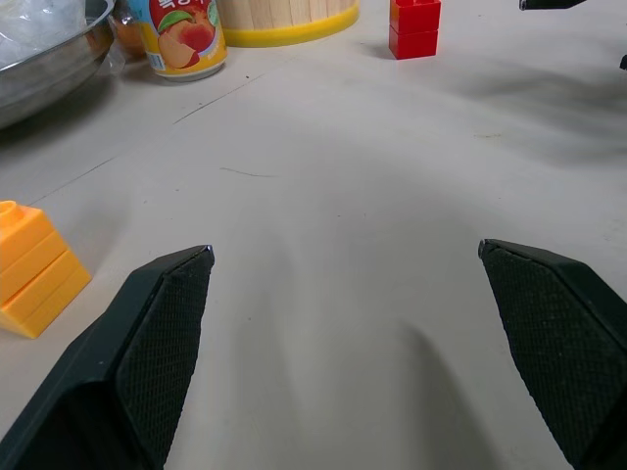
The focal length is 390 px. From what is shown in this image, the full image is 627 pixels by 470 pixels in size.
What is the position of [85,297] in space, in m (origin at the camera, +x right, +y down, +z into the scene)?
(-0.092, 0.024, 0.153)

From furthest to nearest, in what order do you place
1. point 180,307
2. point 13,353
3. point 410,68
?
point 410,68 > point 13,353 > point 180,307

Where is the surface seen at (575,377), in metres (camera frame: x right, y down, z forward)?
(0.046, 0.025, 0.066)

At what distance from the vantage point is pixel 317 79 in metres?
0.29

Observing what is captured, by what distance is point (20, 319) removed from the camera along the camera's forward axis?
0.14 metres

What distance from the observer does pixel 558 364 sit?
0.07 metres

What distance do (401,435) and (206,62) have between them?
299 mm

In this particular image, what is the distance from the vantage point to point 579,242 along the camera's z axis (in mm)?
144

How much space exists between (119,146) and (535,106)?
0.25 meters

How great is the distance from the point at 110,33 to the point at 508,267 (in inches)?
12.22

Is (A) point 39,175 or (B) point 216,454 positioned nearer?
(B) point 216,454

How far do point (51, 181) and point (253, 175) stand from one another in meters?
0.12

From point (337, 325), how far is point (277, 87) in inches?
8.43

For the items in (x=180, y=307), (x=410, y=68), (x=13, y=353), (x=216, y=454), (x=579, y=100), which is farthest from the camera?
(x=410, y=68)

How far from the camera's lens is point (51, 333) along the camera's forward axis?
143 mm

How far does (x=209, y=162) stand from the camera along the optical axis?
0.712ft

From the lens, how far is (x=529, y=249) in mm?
87

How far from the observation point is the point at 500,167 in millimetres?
183

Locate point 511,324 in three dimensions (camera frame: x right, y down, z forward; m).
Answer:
(0.045, 0.020, 0.088)

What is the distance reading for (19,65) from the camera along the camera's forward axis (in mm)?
216

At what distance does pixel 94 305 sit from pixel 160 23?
223mm

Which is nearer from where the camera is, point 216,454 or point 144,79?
point 216,454
